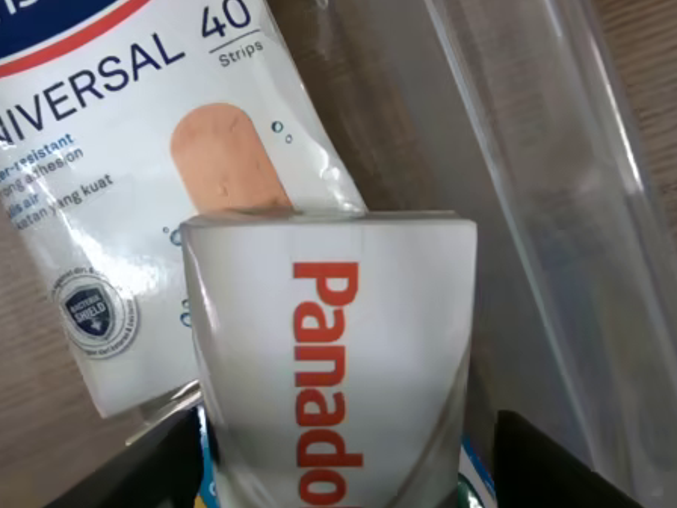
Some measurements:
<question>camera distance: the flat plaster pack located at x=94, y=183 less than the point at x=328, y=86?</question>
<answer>Yes.</answer>
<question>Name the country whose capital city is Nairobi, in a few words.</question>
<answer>Kenya</answer>
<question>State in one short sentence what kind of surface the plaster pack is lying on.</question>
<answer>The plaster pack is lying on a brown wood-grain surface.</answer>
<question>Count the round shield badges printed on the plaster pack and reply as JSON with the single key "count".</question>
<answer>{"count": 1}</answer>
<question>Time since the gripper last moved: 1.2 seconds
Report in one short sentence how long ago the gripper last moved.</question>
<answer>The gripper last moved 1.2 seconds ago.</answer>
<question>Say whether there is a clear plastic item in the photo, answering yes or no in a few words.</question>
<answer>Yes, there is.</answer>
